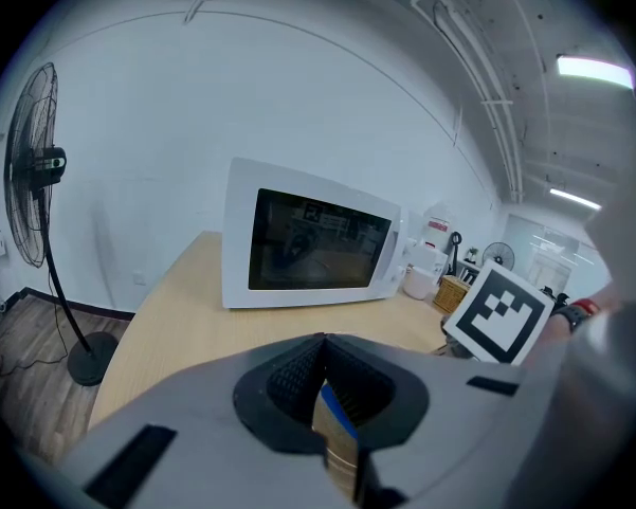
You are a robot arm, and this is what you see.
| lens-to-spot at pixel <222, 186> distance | 75.9 cm. |
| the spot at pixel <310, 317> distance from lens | 30.9 cm. |
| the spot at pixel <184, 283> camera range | 30.1 cm. |
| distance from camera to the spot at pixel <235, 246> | 22.6 cm. |
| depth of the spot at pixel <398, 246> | 33.4 cm. |
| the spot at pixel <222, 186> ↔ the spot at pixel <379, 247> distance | 84.8 cm. |
